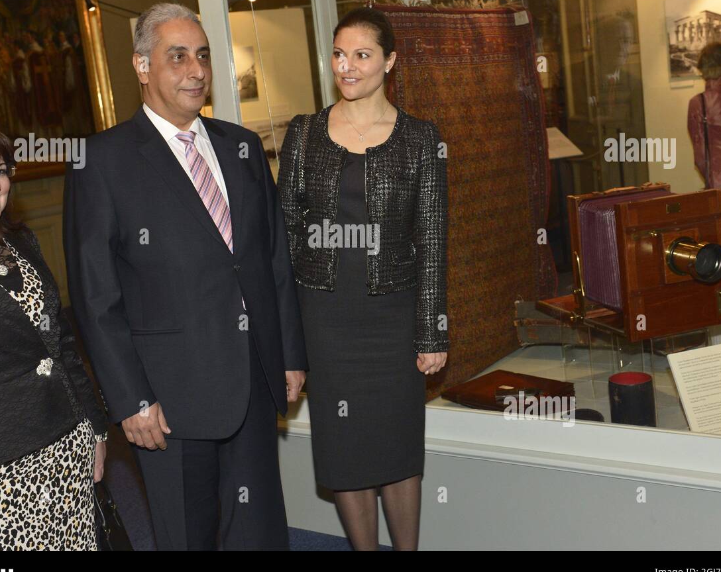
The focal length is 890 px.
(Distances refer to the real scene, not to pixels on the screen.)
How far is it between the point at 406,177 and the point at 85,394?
4.13 ft

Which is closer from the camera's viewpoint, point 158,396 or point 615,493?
point 158,396

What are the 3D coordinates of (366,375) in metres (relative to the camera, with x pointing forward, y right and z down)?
(3.12, 0.02, 0.31)

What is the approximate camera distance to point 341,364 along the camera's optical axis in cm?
311

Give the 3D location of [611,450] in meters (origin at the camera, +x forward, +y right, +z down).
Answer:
(3.43, 0.96, 0.63)

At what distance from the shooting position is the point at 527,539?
11.7 feet

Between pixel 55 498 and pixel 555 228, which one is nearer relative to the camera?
pixel 55 498

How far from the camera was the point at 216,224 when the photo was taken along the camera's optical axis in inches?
108

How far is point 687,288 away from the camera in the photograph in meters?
3.43

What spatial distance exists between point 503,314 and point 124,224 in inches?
78.1

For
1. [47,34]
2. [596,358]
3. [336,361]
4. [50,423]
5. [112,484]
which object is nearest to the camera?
[50,423]

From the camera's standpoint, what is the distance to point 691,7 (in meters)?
3.32

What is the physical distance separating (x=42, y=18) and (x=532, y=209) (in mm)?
6331

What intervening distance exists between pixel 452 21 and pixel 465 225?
0.91 m

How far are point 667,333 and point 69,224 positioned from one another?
225 cm

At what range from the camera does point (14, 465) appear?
2.37 metres

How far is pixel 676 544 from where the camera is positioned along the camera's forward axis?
3.21 metres

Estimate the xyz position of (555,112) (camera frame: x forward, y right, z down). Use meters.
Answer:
(3.79, 0.83, -0.74)

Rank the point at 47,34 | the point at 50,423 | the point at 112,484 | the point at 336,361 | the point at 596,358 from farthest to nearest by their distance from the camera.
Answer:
1. the point at 47,34
2. the point at 112,484
3. the point at 596,358
4. the point at 336,361
5. the point at 50,423

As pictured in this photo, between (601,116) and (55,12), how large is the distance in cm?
659

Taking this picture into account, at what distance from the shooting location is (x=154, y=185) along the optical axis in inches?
105

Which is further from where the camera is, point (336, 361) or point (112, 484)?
point (112, 484)

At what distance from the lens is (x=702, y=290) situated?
344cm
